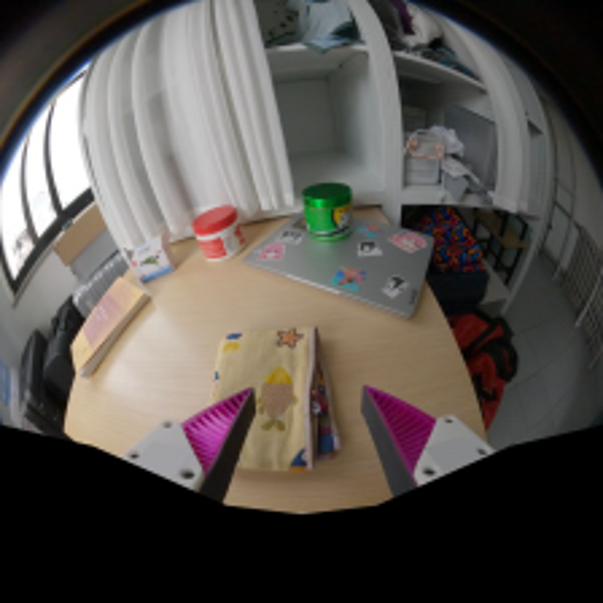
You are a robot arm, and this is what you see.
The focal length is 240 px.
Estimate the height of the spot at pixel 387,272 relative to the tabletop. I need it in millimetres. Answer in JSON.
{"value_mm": 17}
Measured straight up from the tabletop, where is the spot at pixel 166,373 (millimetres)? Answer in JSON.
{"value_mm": 0}
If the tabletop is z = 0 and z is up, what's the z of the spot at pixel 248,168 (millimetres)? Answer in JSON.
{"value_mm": 154}
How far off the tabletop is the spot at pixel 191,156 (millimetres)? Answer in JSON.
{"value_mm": 216}
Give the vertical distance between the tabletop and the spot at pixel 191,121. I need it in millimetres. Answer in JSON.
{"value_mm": 302}
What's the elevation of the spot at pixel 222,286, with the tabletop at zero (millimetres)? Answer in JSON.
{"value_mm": 0}
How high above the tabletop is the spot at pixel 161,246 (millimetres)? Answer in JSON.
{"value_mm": 67}
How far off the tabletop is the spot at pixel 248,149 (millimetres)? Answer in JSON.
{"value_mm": 196}
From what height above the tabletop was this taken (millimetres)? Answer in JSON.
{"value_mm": 255}
